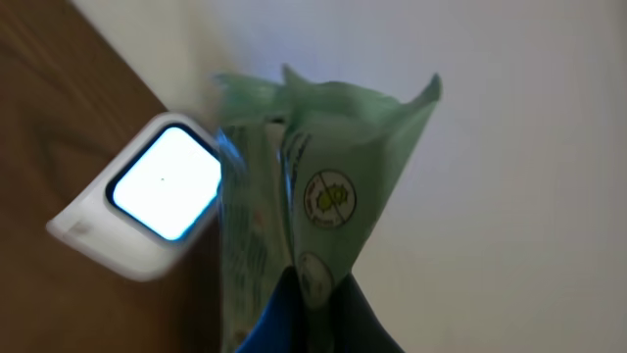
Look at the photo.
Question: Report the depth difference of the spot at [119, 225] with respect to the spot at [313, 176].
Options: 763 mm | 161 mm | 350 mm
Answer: 161 mm

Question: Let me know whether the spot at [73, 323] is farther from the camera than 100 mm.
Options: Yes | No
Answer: Yes

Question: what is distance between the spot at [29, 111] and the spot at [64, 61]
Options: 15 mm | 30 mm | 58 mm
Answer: 58 mm

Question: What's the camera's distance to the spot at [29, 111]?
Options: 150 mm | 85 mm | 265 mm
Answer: 265 mm

